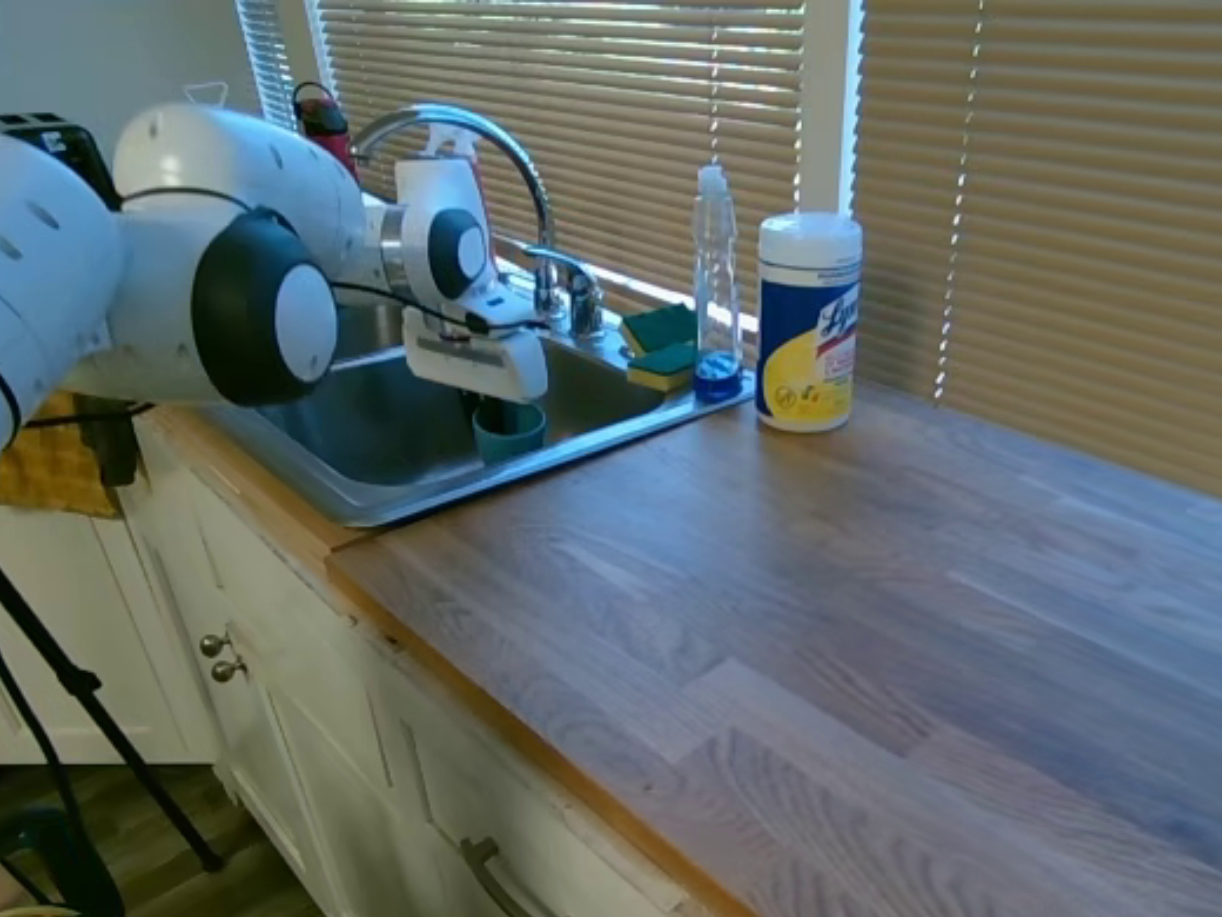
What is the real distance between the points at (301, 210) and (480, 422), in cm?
48.7
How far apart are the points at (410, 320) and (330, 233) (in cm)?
42.6
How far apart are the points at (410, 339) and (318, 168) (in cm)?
46.4
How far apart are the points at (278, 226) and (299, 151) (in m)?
0.121
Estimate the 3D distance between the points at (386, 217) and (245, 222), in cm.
37.7
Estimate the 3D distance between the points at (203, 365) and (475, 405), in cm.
58.0
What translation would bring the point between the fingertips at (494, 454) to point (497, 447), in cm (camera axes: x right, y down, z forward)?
0.6, -0.7, -1.3
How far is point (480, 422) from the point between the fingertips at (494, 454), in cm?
5.0
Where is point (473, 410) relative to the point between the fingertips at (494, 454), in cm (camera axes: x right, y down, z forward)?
-1.5, -4.8, -3.8
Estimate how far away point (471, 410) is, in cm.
109.7
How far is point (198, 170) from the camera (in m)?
0.551
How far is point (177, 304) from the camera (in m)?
0.497
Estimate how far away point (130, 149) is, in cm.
54.9
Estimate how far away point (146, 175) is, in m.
0.549
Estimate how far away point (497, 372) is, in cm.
102.5
